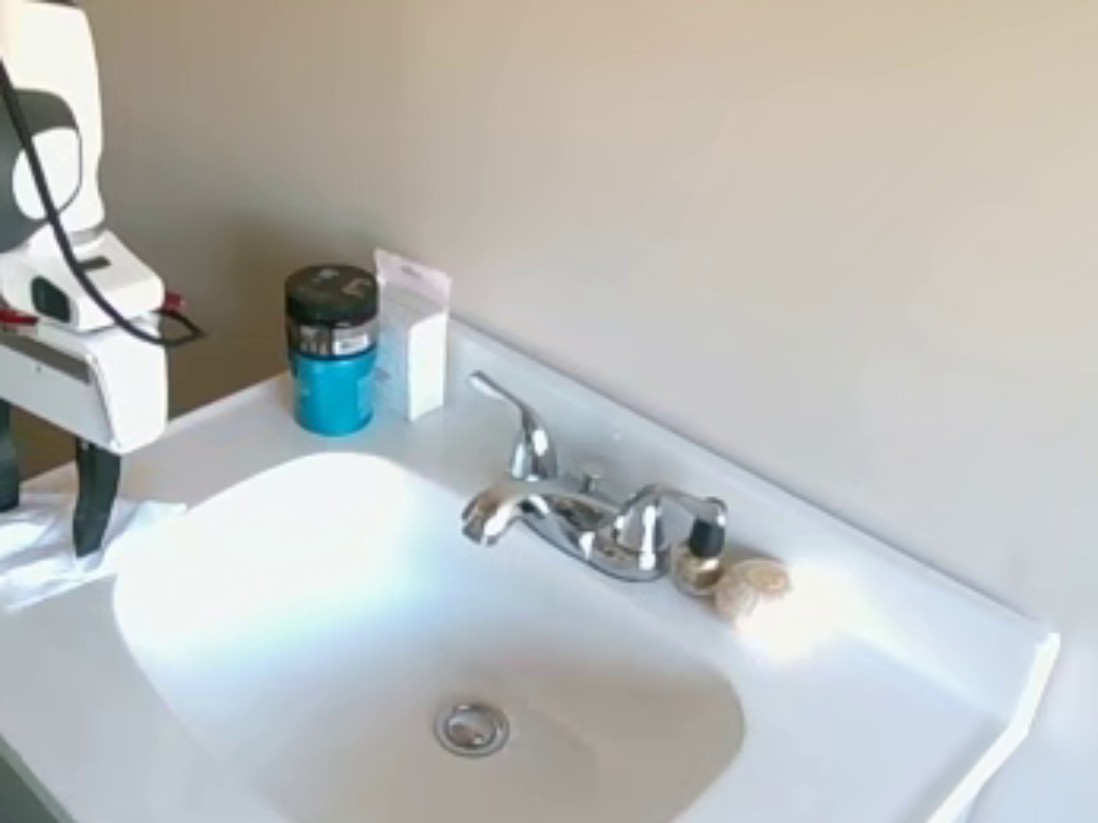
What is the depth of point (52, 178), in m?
0.662
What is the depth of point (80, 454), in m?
0.786
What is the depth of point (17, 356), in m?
0.782
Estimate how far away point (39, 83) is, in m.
0.668
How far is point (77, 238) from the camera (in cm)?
73.7
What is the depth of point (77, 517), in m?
0.811
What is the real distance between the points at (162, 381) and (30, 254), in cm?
10.5
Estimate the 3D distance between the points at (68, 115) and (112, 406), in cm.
16.6
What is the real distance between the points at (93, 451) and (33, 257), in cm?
12.6
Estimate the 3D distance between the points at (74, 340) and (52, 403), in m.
0.066
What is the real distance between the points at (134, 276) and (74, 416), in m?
0.095
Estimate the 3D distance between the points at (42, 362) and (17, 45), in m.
0.193
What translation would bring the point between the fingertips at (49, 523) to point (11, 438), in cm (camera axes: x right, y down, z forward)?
-2.6, -5.8, 0.0
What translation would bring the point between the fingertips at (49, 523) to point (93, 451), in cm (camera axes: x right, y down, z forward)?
5.0, -4.9, -7.5
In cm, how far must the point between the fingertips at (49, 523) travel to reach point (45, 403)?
11.1
